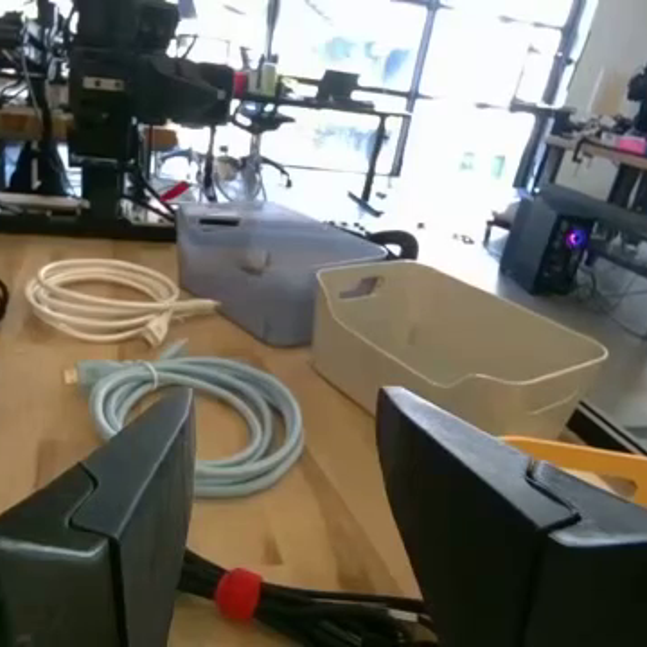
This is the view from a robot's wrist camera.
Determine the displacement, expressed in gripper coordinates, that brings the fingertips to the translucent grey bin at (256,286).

right 1 millimeter, down 103 millimeters, forward 415 millimeters

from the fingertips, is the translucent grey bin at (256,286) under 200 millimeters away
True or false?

false

